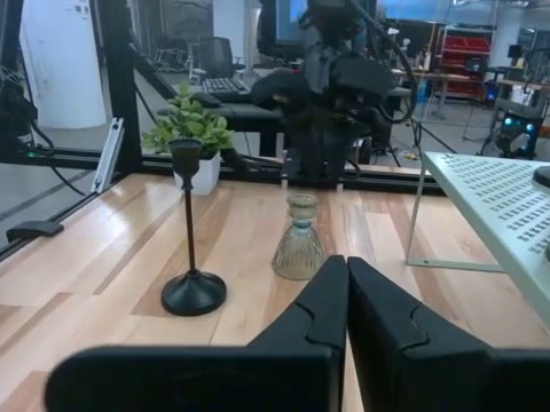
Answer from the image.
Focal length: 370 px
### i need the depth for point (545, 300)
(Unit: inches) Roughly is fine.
Around 7 inches.

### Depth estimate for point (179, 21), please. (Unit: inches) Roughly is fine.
Around 155 inches.

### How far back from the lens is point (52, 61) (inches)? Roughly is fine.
Around 137 inches.

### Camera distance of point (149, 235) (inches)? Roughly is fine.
Around 21 inches.

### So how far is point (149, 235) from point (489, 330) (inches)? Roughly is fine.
Around 17 inches.

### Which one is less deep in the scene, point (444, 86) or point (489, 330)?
Point (489, 330).

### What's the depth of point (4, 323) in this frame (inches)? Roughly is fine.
Around 15 inches.

